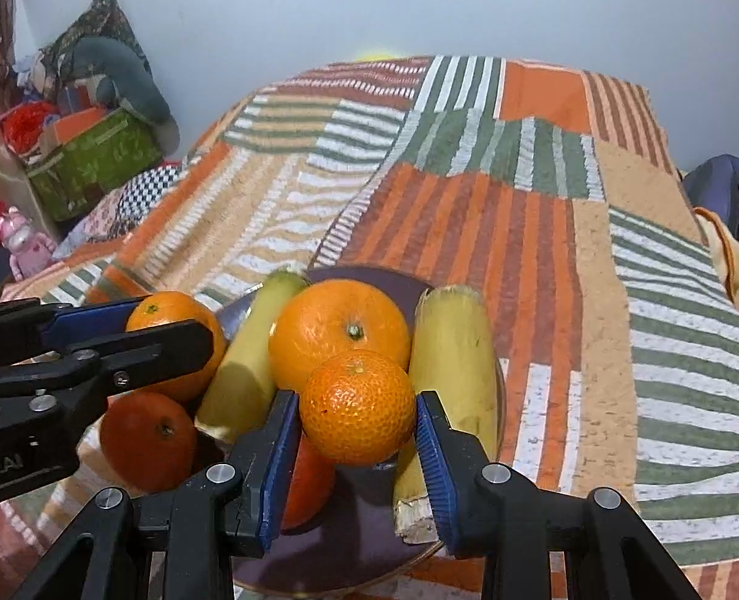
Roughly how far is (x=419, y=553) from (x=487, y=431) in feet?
0.180

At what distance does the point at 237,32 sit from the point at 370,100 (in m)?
1.014

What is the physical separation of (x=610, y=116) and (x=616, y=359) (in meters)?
0.352

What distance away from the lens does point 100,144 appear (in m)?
1.049

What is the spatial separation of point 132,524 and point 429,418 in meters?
0.080

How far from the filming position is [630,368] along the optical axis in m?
0.173

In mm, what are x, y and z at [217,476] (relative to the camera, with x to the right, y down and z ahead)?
(-33, 39, 72)

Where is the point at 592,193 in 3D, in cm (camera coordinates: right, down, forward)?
(19.9, -9.6, 28.7)

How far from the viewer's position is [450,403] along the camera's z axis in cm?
13.1

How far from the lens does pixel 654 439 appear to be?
141mm

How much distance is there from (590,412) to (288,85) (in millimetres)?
479

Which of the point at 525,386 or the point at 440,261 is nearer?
the point at 525,386

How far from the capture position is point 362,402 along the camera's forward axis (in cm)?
10.0

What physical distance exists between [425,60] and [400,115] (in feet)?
0.505

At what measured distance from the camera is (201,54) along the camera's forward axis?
1069mm

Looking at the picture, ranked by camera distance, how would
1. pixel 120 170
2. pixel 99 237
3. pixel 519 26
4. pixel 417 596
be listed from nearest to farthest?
pixel 417 596, pixel 99 237, pixel 519 26, pixel 120 170

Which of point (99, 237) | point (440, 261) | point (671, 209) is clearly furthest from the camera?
point (99, 237)

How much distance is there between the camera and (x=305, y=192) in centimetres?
34.5

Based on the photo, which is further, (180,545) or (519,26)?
(519,26)

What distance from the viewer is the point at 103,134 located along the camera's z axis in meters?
1.053

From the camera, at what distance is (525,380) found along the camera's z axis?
18.0cm

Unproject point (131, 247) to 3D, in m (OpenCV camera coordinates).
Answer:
(-0.204, -0.047, 0.279)

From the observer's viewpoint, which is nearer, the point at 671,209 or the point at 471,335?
the point at 471,335
